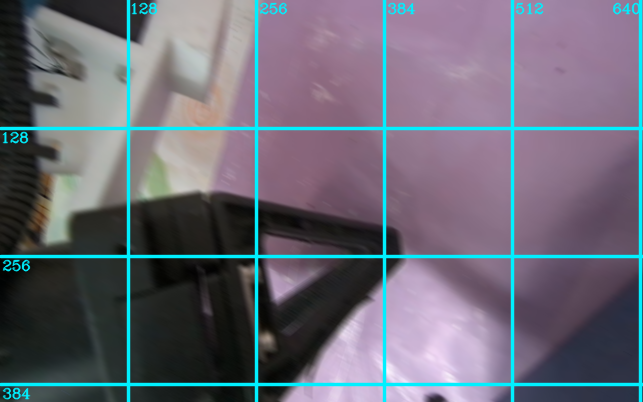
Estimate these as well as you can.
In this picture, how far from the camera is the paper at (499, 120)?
I'd estimate 0.134 metres.
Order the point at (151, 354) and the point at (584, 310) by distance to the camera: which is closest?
the point at (151, 354)
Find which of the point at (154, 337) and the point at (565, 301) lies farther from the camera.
I think the point at (565, 301).
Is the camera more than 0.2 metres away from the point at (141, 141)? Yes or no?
no
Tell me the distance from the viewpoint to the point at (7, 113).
The point at (7, 113) sits about 0.104 metres away.
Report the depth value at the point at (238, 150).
Roughly 0.217 metres.
